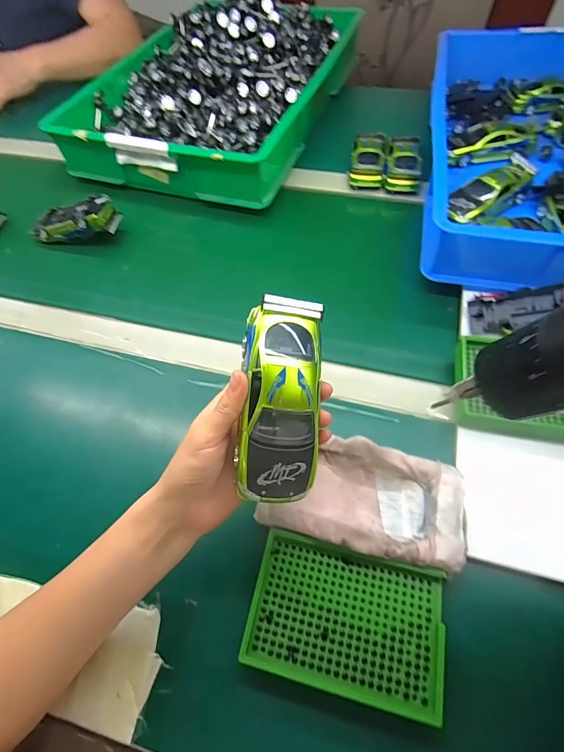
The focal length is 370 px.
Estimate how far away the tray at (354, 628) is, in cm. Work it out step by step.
Opposite edges: (251, 601), (445, 651)
Physical size ≈ 15.0 cm
Size in the image = √((445 − 251)² + (651 − 601)²) = 200 px
Depth = focal length × physical size ÷ size in the image = 370 × 15.0 ÷ 200 = 27.8 cm
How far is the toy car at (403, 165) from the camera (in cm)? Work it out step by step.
Opposite edges: (406, 137), (401, 194)
Physical size ≈ 8.6 cm
Size in the image = √((406 − 401)² + (194 − 137)²) = 57 px
Depth = focal length × physical size ÷ size in the image = 370 × 8.6 ÷ 57 = 55.8 cm
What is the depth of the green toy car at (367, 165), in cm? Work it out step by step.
Opposite edges: (371, 134), (364, 190)
Physical size ≈ 8.5 cm
Size in the image = √((371 − 364)² + (190 − 134)²) = 56 px
Depth = focal length × physical size ÷ size in the image = 370 × 8.5 ÷ 56 = 56.2 cm
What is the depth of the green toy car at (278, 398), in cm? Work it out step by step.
Opposite edges: (285, 297), (271, 502)
Physical size ≈ 13.5 cm
Size in the image = √((285 − 271)² + (502 − 297)²) = 205 px
Depth = focal length × physical size ÷ size in the image = 370 × 13.5 ÷ 205 = 24.4 cm
